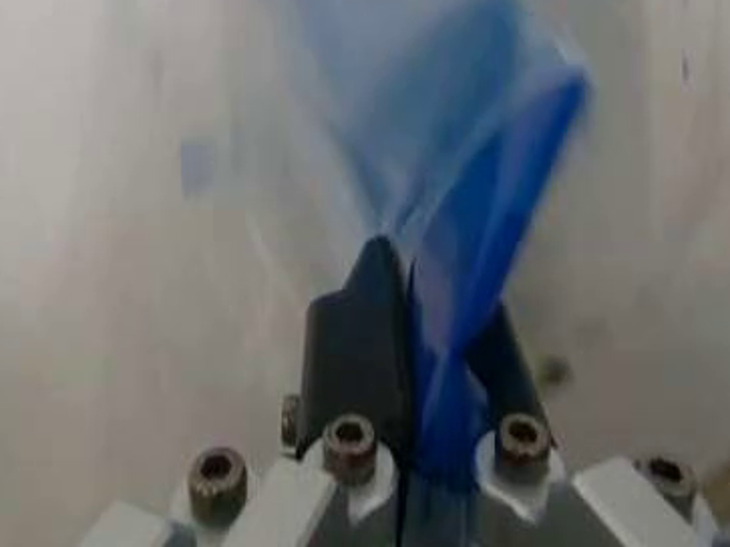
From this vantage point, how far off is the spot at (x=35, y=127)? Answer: 30.8 centimeters
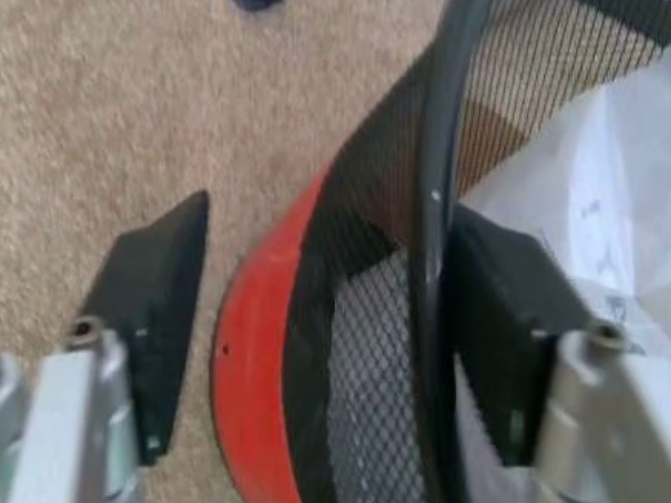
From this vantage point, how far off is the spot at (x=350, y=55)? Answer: 42.7 centimeters
